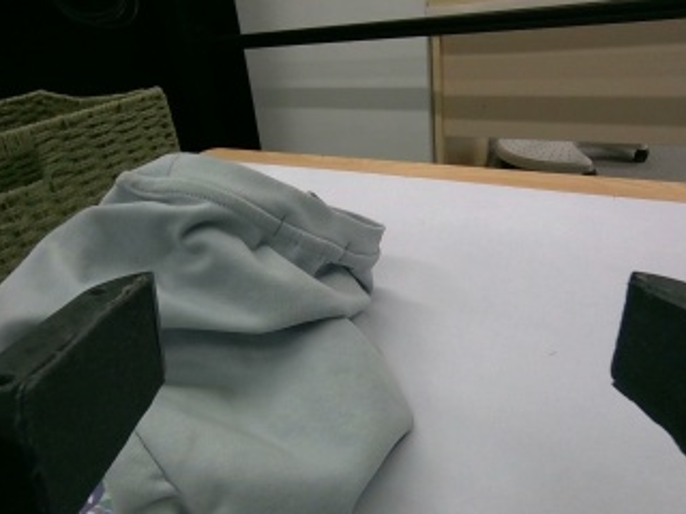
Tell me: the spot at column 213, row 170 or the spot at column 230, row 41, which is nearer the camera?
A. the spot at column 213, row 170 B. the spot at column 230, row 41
A
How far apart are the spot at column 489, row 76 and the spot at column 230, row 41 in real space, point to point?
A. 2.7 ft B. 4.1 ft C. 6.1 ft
A
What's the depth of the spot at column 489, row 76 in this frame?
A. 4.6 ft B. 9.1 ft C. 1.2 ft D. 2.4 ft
A
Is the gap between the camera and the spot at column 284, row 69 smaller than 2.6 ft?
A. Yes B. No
B
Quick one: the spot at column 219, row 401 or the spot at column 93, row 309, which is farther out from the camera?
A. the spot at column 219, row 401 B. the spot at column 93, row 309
A
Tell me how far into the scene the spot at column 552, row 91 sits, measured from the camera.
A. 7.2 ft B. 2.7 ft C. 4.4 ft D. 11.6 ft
C
